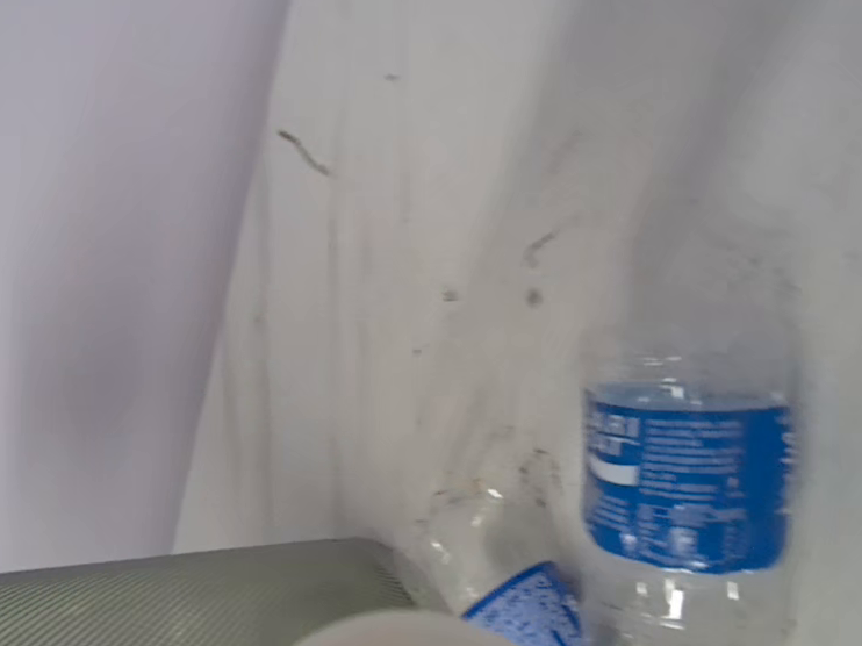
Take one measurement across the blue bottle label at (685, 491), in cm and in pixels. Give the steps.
True span ≈ 4.5 cm
Edge pixels: (681, 570), (691, 411)
Span in the image = √((691 - 681)² + (570 - 411)²) = 159 px
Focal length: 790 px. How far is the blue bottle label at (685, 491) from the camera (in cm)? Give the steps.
Distance = focal length · true span / span in the image = 790 · 4.5 / 159 = 22.4 cm
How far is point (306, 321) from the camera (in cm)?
51.4
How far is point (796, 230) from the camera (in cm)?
25.7
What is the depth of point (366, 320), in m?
0.459
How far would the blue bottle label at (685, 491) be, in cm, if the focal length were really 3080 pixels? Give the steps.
Distance = focal length · true span / span in the image = 3080 · 4.5 / 159 = 87.2 cm
